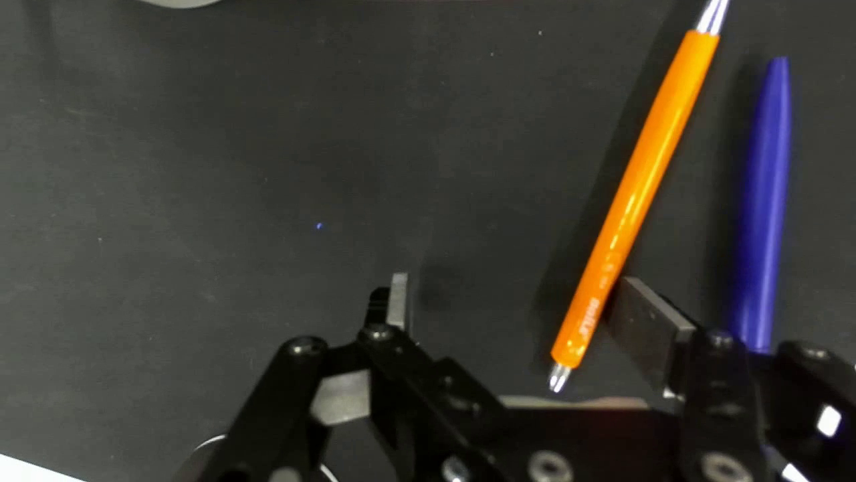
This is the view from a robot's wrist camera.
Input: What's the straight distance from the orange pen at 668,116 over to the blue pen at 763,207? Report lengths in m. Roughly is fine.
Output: around 0.04 m
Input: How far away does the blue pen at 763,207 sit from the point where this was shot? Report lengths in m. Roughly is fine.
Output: around 0.14 m
